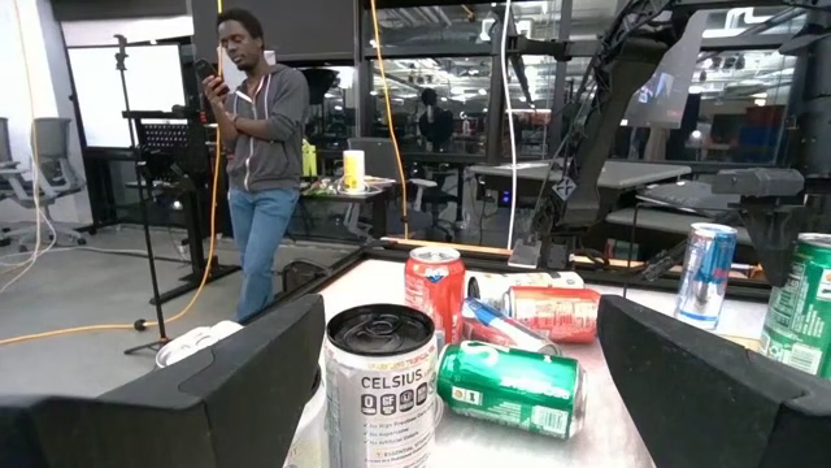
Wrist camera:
[request] Seen from the reverse side of a transparent slide of this photo, which side of the green can @ column 512, row 388 is the silver can @ column 382, row 352 on: right or left? Format: JSON
[reply] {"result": "right"}
[request] Would a block dropped immediately to the image-left of the green can @ column 512, row 388 crowd the space between the green can @ column 512, row 388 and the silver can @ column 382, row 352? Format: JSON
[reply] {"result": "yes"}
[request] If a portrait-mode effect kept the foreground crisp and blurred the background, which of the silver can @ column 382, row 352 or the red can @ column 434, row 271 would end up blurrier? Format: JSON
[reply] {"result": "the red can"}
[request] Suppose the green can @ column 512, row 388 were placed in the silver can @ column 382, row 352's spot. Would it appear larger in the camera image than it does now? Format: JSON
[reply] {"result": "yes"}
